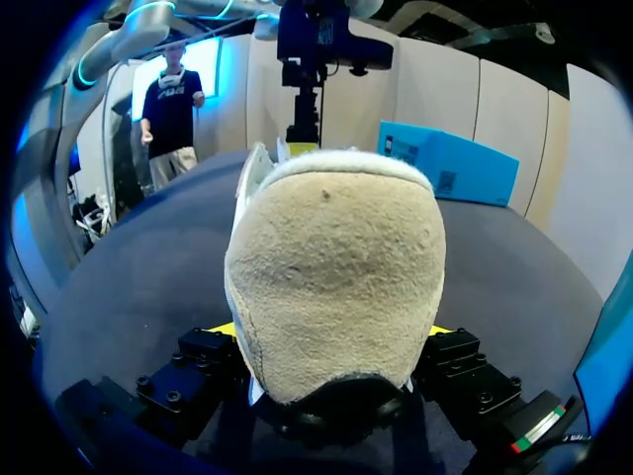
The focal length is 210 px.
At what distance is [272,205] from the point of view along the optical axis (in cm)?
5.5

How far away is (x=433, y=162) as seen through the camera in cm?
35.8

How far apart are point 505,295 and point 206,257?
1.085 feet

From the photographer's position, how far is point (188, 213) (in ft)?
0.921

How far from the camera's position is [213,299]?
0.495 feet

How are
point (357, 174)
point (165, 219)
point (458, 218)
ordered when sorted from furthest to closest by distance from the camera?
1. point (458, 218)
2. point (165, 219)
3. point (357, 174)

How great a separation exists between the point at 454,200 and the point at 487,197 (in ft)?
0.380

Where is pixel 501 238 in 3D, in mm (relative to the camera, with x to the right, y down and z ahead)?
(295, -8, 268)

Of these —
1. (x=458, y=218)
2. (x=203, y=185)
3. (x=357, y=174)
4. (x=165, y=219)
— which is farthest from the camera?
(x=203, y=185)

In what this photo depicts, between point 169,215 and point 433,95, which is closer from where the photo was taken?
point 169,215

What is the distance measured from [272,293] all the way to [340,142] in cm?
174.7

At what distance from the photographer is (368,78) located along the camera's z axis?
130.2 cm

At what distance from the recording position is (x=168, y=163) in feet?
3.467

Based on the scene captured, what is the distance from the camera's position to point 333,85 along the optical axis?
1.270 meters

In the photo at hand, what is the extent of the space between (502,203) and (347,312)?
0.604 metres

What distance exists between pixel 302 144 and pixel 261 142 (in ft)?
5.842

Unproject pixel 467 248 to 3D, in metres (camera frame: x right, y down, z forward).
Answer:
(0.184, 0.007, 0.236)

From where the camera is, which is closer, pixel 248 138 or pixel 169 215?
pixel 169 215

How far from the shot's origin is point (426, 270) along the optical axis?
58 mm

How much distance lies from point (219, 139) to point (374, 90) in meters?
1.494

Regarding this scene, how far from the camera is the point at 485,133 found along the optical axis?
1387 mm

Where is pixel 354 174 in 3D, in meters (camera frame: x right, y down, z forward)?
(0.007, -0.018, 0.054)

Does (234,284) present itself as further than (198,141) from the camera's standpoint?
No
